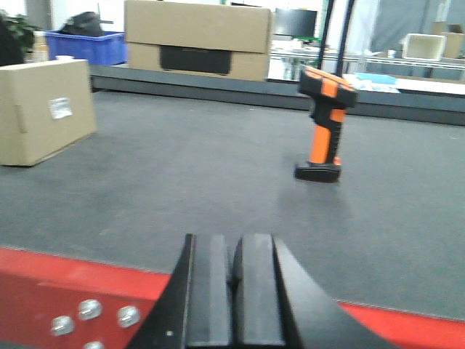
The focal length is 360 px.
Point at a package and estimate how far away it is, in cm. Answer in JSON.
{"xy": [47, 114], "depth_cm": 61.8}
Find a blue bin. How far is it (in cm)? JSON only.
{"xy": [105, 50], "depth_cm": 200.9}
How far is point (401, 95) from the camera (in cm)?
108.4
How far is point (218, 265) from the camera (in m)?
0.10
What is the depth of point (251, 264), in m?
0.10
